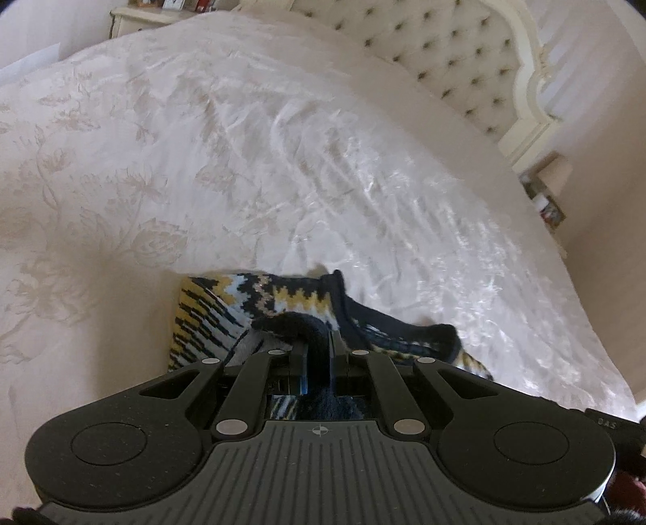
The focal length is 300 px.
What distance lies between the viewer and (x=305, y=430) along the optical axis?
0.062 meters

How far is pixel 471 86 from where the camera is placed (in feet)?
3.296

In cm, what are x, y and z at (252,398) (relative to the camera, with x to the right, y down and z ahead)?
(-1.8, 3.2, 7.4)

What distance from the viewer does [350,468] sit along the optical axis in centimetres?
5.0

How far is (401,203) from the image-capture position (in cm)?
48.7

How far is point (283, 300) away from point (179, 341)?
0.105 m

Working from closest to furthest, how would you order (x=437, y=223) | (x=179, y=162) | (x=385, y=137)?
1. (x=179, y=162)
2. (x=437, y=223)
3. (x=385, y=137)

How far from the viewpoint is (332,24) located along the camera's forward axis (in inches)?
38.04

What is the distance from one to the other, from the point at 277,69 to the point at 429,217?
487 mm

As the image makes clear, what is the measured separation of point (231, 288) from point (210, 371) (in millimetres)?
182

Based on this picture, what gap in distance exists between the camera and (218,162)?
35.3 cm

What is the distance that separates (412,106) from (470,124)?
1.371 feet

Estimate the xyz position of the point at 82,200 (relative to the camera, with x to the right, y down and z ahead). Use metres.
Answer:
(-0.245, -0.080, 0.231)

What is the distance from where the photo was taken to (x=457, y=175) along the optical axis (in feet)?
2.459

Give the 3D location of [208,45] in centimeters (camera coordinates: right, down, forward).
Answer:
(-25.9, -53.8, 50.3)

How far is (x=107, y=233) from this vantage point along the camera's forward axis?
0.233 meters

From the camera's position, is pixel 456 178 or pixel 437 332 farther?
pixel 456 178

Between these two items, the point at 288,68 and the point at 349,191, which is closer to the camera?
the point at 349,191

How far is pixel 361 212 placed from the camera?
0.421 m

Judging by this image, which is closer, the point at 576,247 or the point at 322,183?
the point at 322,183

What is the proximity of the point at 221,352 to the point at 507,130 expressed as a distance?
1.503 meters

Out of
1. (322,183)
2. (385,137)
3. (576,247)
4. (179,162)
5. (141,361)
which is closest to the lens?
(141,361)

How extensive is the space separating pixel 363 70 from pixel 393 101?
0.555 feet
